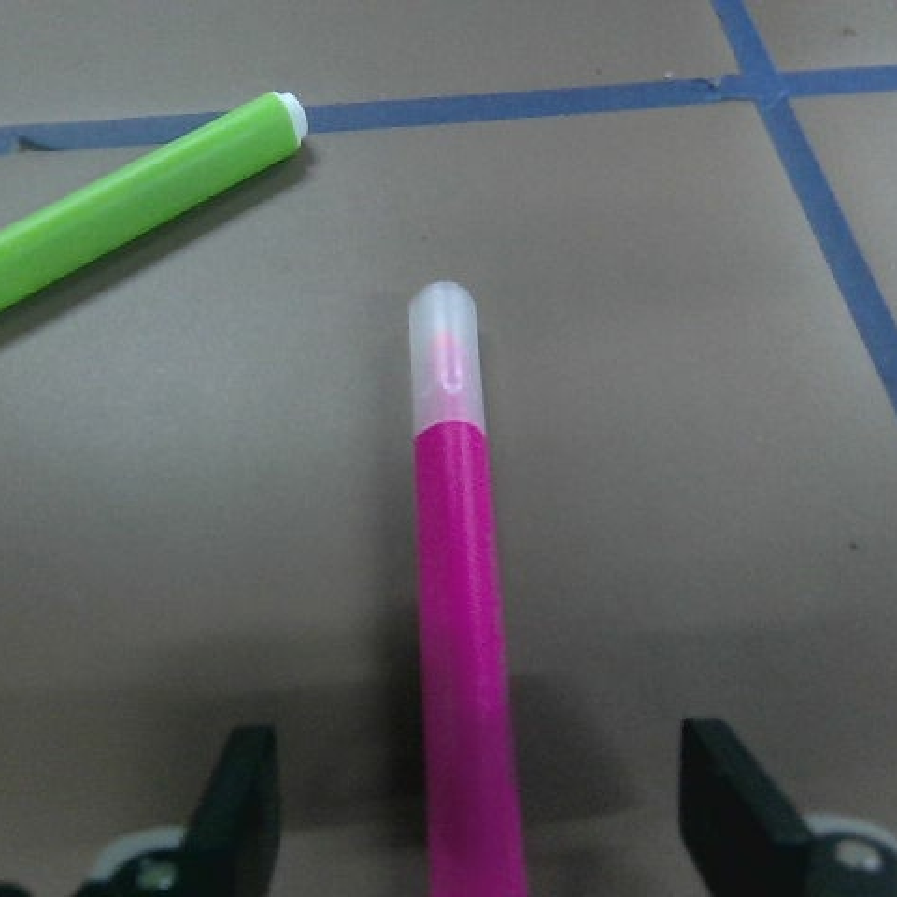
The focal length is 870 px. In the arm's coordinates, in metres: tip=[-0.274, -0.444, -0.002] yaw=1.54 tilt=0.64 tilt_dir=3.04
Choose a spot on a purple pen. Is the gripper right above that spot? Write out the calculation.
Purple pen: at (475, 832)
Spot straight below the gripper: (475, 761)
Gap right in the picture ≈ -0.002 m
Gap up in the picture ≈ -0.013 m
Picture right, in the arm's axes = (cos(yaw), sin(yaw)) = (cos(1.54), sin(1.54)) = (0.031, 1.000)
Picture up, in the arm's axes = (-sin(yaw), cos(yaw)) = (-1.000, 0.031)
Move = gap right × picture right + gap up × picture up = -0.002 × (0.031, 1.000) + (-0.013) × (-1.000, 0.031) = (0.013, -0.002) m
Target = tip + move = (-0.274, -0.444) + (0.013, -0.002) = (-0.261, -0.446) m
Distance to move = √(0.013² + (-0.002)²) = 0.013 m
Lined up (within 0.02 m)? 0.013 < 0.02, so yes
